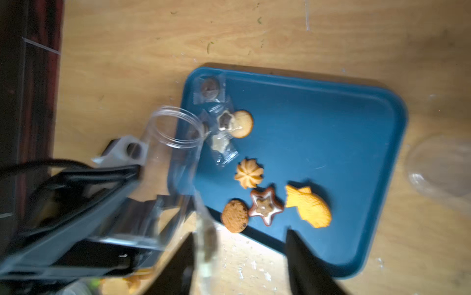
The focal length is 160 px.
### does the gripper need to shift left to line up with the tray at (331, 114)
No.

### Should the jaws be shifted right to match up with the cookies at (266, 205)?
Yes.

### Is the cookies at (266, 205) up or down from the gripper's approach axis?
Down.

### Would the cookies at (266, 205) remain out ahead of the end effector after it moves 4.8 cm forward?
Yes.

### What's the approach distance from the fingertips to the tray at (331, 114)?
Roughly 146 mm.

